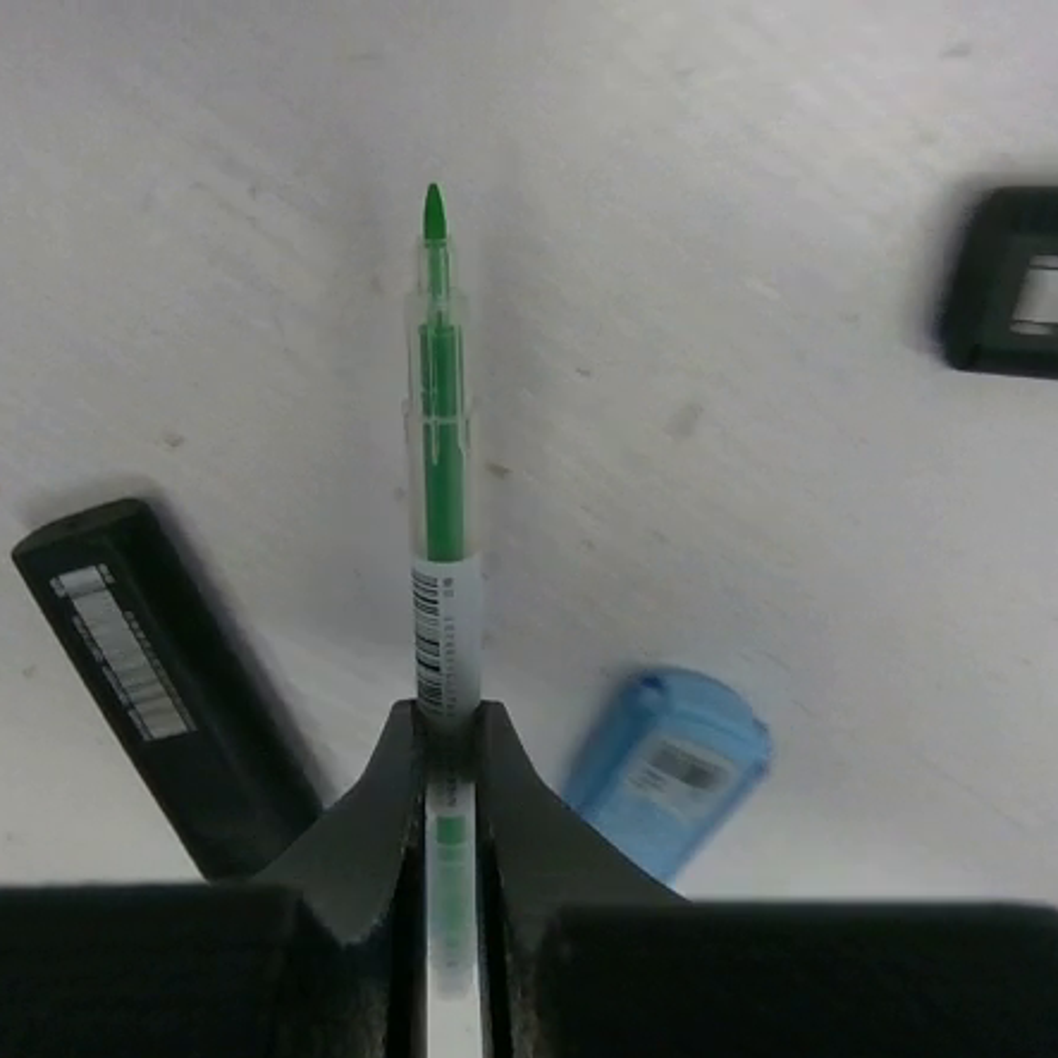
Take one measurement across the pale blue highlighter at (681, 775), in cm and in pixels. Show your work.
Physical size ≈ 2.8 cm
Edge pixels: (607, 709), (727, 815)
Size in pixels = √((727 - 607)² + (815 - 709)²) = 160 px
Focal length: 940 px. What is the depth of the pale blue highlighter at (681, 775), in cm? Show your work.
Distance from the camera = focal length · physical size / size in pixels = 940 · 2.8 / 160 = 16.4 cm
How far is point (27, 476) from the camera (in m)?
0.15
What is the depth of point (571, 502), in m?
0.15
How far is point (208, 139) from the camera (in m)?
0.12
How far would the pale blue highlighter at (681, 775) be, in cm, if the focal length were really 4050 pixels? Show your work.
Distance from the camera = focal length · physical size / size in pixels = 4050 · 2.8 / 160 = 70.9 cm
